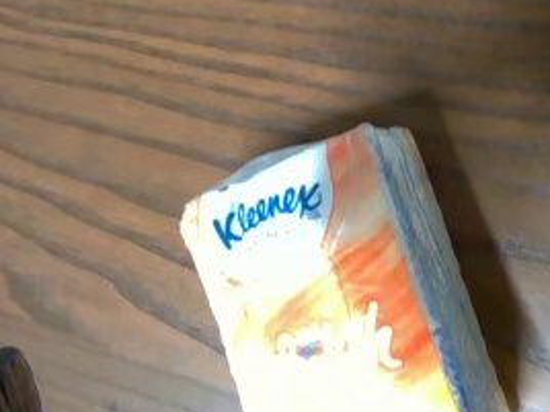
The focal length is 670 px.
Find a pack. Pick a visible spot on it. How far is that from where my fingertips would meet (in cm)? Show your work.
Where the fingertips would meet: pixel (353, 392), depth ≈ 9.5 cm
Pack: pixel (351, 318), depth ≈ 13.5 cm
Ahead = object depth - fingertip depth = 13.5 - 9.5 = 4.0 cm
Right of the fingertips ≈ 0.0 cm
Down from the fingertips ≈ 0.0 cm
Total distance = √(ahead² + right² + down²) = √(4.0² + 0.0² + 0.0²) = 4.0 cm
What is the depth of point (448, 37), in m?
0.159
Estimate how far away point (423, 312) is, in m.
0.132
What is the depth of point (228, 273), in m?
0.148
